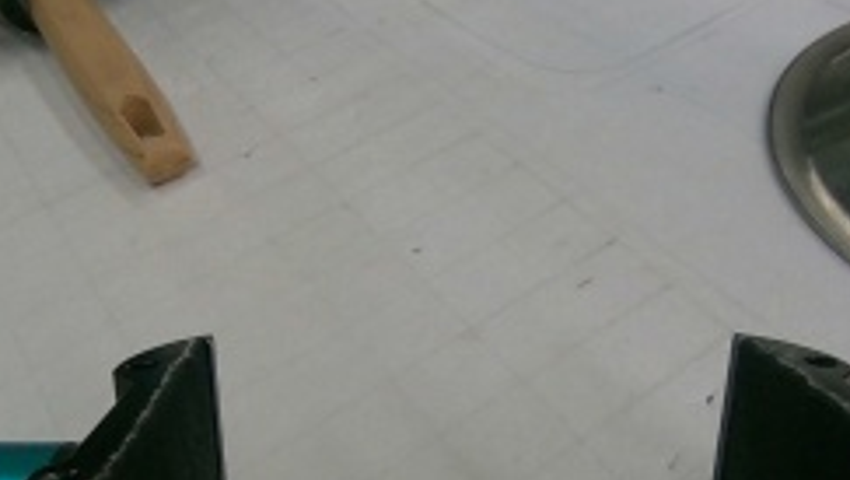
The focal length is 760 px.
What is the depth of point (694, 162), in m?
0.213
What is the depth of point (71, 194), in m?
0.233
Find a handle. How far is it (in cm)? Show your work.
Location: (117, 85)
Endpoints: (79, 93), (133, 55)
Span in pixels = sqrt((133 - 79)^2 + (93 - 55)^2) = 66 px
True span: about 2.1 cm
Depth = focal length * true span / span in pixels = 760 * 2.1 / 66 = 24.2 cm
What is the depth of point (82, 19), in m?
0.258
